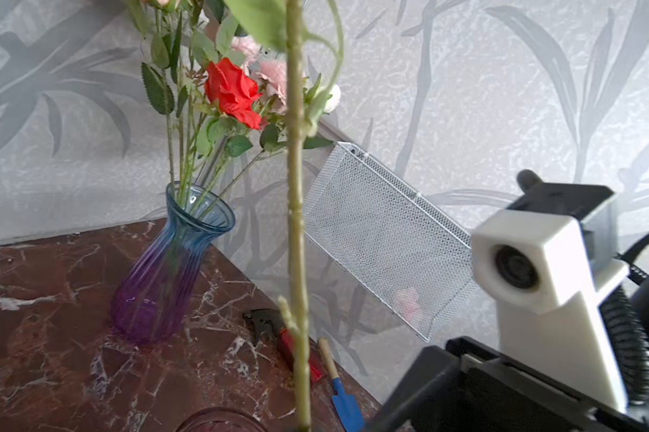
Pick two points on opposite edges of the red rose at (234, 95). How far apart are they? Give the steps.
True size ≈ 4.9 cm
Edge pixels: (222, 111), (249, 78)
Size in the image = √((249 - 222)² + (111 - 78)²) = 43 px
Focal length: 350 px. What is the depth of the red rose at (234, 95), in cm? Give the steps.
Distance = focal length · true size / size in the image = 350 · 4.9 / 43 = 39.9 cm
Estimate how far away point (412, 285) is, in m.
0.67
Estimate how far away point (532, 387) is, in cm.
15.5
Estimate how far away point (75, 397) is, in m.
0.42
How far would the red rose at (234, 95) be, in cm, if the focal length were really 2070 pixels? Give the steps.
Distance = focal length · true size / size in the image = 2070 · 4.9 / 43 = 235.9 cm
